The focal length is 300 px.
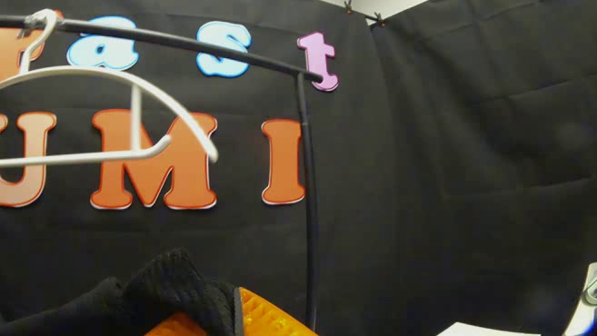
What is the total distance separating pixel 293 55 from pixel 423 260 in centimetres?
115.9

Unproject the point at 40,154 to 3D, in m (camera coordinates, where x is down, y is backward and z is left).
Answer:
(-0.033, -0.609, 0.751)

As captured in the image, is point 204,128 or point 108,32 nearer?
point 108,32

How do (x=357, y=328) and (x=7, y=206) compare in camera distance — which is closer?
(x=7, y=206)

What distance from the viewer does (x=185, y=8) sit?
2.849 ft

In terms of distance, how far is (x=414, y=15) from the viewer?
1251 mm

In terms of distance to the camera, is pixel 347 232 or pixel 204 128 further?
pixel 347 232

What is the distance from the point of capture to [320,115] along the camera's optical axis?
112.4 centimetres

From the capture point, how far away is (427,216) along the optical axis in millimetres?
1226

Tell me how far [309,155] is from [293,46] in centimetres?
78.7

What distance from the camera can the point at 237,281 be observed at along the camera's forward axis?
885mm

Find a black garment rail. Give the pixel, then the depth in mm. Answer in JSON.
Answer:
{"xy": [183, 42], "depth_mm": 328}

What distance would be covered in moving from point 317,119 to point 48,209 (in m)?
1.007

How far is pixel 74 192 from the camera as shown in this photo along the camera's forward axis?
0.664 meters

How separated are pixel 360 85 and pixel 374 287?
3.360ft

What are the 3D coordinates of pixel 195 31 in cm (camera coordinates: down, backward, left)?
(-55.7, -88.5, 34.0)

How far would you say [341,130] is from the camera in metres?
1.170

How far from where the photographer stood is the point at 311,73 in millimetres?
506
